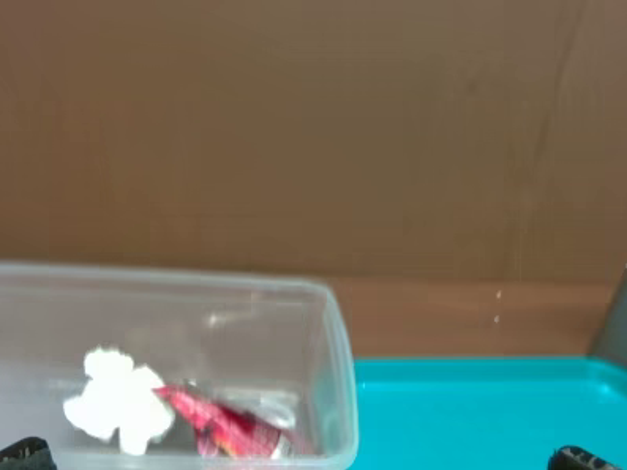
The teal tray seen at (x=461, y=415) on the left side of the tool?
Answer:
No
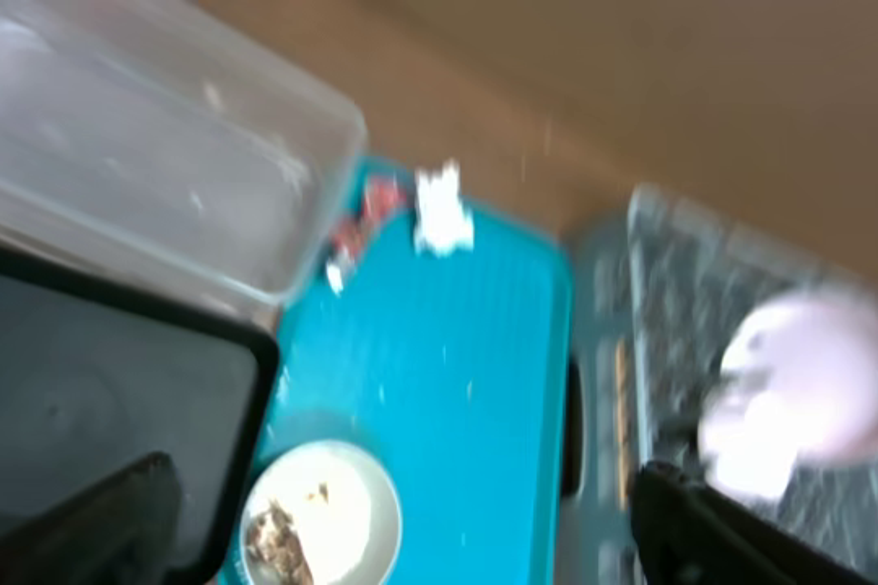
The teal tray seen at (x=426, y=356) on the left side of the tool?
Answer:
No
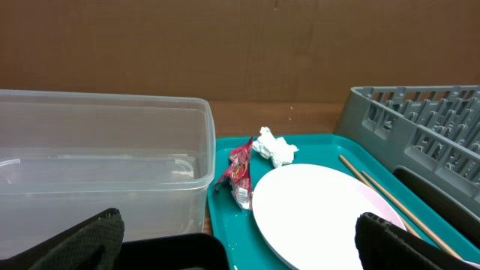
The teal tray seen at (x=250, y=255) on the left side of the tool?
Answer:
No
